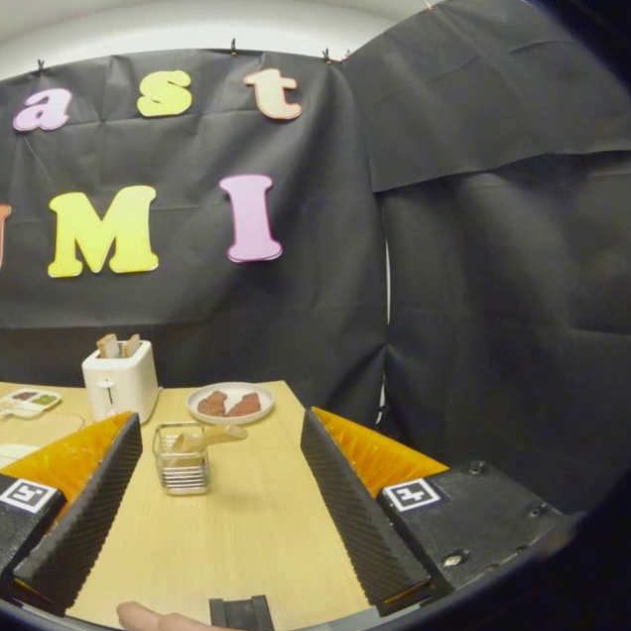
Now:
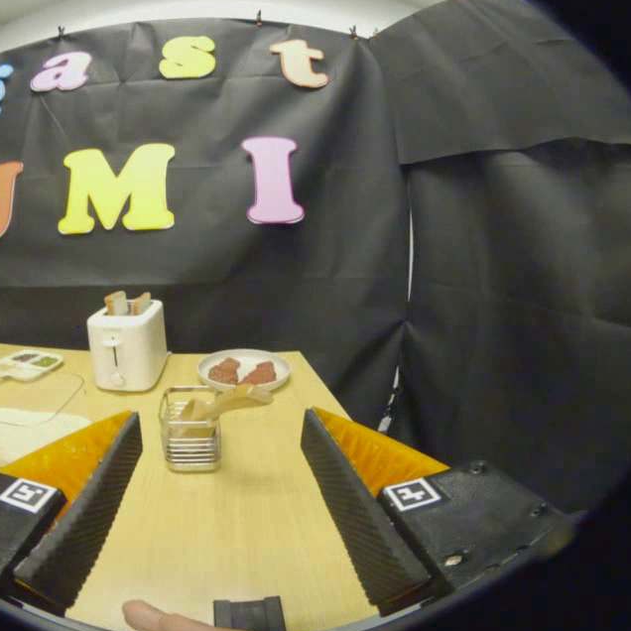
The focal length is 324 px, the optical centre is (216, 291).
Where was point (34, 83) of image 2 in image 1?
[16, 122]
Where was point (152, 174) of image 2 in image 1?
[135, 216]
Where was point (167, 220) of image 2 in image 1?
[151, 262]
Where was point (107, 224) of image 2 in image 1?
[95, 268]
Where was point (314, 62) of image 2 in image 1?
[287, 91]
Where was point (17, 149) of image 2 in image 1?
[4, 190]
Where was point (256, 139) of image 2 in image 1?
[233, 177]
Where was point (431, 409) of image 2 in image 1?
[417, 424]
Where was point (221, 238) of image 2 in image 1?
[204, 278]
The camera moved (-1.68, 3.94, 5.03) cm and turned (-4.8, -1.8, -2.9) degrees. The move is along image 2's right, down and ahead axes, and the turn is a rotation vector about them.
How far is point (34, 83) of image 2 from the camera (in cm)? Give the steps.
In image 1: (16, 122)
Lens distortion: too large to triangulate
Estimated depth: about 80.3 cm
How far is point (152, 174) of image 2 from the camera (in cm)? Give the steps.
In image 1: (135, 216)
Lens distortion: too large to triangulate
Estimated depth: about 90.2 cm
